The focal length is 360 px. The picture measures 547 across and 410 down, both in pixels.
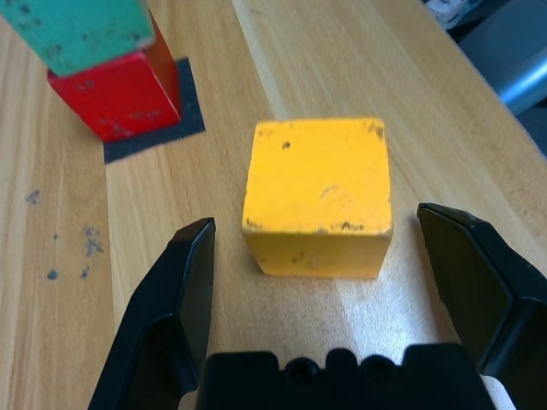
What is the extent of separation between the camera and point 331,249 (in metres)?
0.104

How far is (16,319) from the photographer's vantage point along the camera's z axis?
13.6 cm

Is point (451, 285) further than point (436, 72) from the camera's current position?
No

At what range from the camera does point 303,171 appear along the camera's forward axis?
10.5 cm

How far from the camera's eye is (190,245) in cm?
9.9

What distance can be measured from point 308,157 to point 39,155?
14.2 centimetres

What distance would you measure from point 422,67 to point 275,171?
0.109 metres

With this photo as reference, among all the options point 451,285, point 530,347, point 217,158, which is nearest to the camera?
point 530,347

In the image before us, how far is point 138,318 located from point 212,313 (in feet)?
0.177

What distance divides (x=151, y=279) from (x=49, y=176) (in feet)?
0.375

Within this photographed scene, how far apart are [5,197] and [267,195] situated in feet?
0.446

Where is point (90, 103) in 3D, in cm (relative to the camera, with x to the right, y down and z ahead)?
(-7.6, -4.3, 15.2)

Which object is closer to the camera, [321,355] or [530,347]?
[530,347]

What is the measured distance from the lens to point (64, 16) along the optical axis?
120 mm

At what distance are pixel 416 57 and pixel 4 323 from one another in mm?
209

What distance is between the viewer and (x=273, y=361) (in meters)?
0.063

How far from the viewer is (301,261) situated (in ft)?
0.376

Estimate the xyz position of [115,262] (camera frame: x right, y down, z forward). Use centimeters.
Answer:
(-6.2, 2.3, 14.3)

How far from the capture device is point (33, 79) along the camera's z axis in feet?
0.665

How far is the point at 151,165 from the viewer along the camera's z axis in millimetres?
164

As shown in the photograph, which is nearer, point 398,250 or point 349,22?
point 398,250

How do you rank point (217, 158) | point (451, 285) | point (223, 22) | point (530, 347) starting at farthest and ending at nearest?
point (223, 22) > point (217, 158) > point (451, 285) > point (530, 347)

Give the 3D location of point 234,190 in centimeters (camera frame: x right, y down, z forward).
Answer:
(-1.6, -0.6, 15.1)
